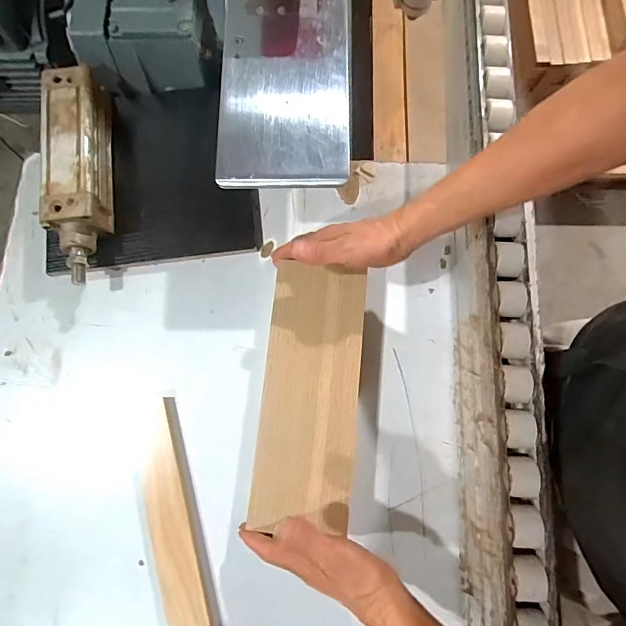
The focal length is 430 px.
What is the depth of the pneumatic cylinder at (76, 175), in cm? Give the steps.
Endpoints: (77, 66), (76, 284)
True size ≈ 27.8 cm
Size in the image = √((77 − 76)² + (284 − 66)²) = 218 px
Distance = focal length × true size ÷ size in the image = 430 × 27.8 ÷ 218 = 54.8 cm
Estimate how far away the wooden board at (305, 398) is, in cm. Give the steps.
Endpoints: (302, 262), (271, 534)
True size ≈ 30.3 cm
Size in the image = √((302 − 271)² + (534 − 262)²) = 274 px
Distance = focal length × true size ÷ size in the image = 430 × 30.3 ÷ 274 = 47.6 cm
